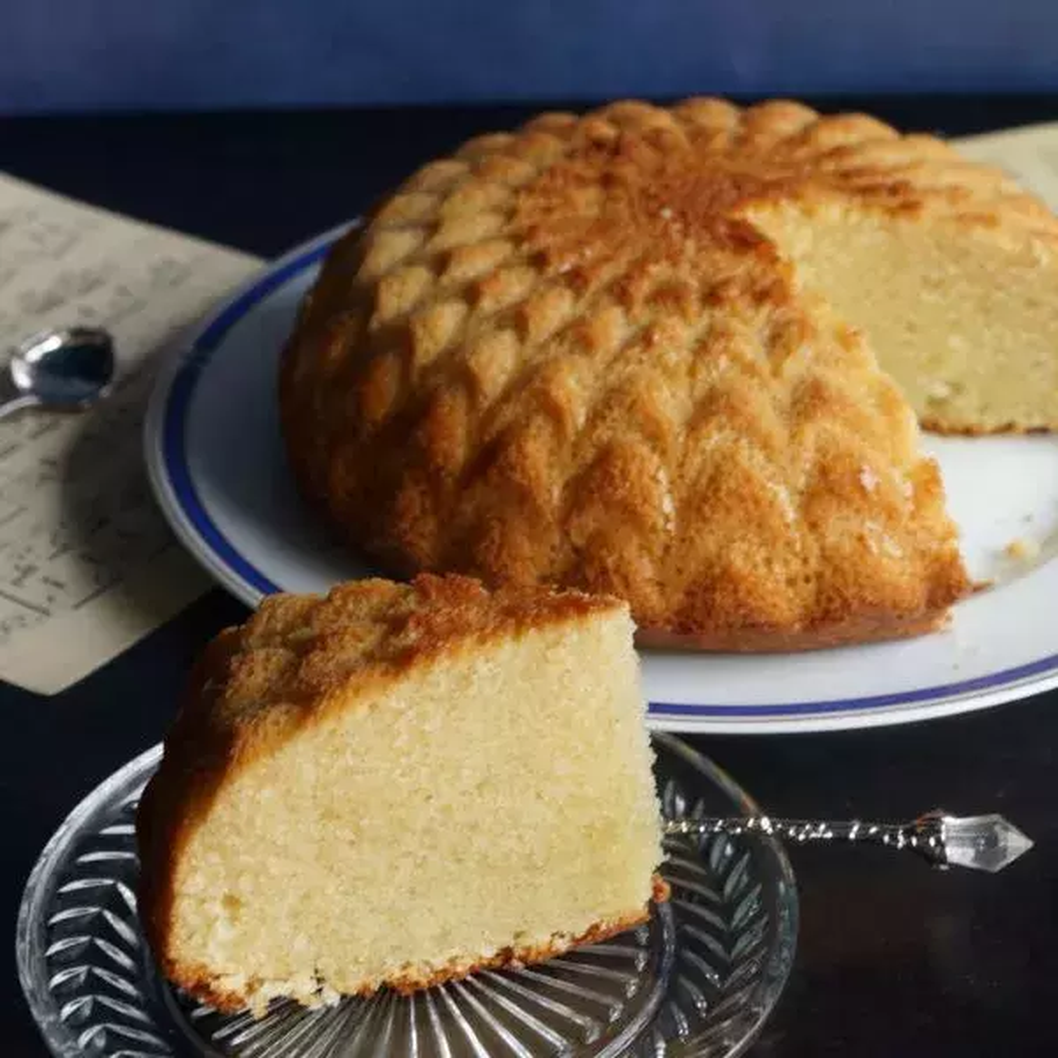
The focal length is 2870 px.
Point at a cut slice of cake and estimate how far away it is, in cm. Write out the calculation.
Pixel: (399, 794)
Endpoints: (141, 882), (642, 709)
Size in the image = sqrt((642 - 141)^2 + (882 - 709)^2) = 530 px
Real size ≈ 10.3 cm
Distance = focal length * real size / size in the image = 2870 * 10.3 / 530 = 55.8 cm
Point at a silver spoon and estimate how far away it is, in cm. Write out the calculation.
Pixel: (916, 834)
Endpoints: (665, 824), (1028, 845)
Size in the image = sqrt((1028 - 665)^2 + (845 - 824)^2) = 364 px
Real size ≈ 7.6 cm
Distance = focal length * real size / size in the image = 2870 * 7.6 / 364 = 59.9 cm
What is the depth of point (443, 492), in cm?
67.5
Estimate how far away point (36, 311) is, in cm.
86.1
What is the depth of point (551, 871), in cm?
57.4
